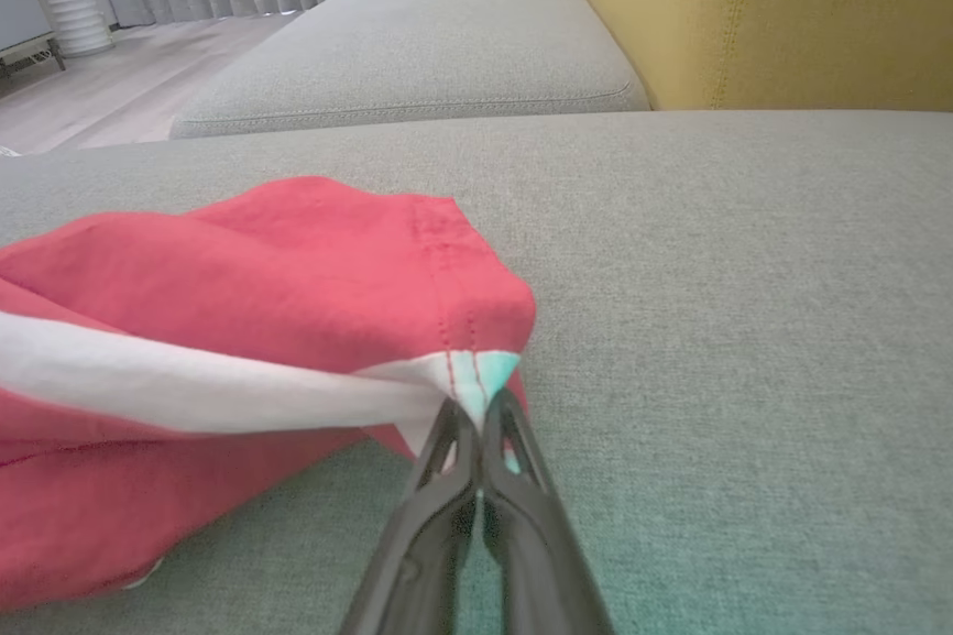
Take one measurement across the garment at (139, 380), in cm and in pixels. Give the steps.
Actual size ~ 9.1 cm
Edges: (117, 214), (163, 554)
Size in the image = sqrt((163 - 117)**2 + (554 - 214)**2) = 343 px
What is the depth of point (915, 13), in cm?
43.1
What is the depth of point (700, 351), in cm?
18.2
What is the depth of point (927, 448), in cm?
15.1
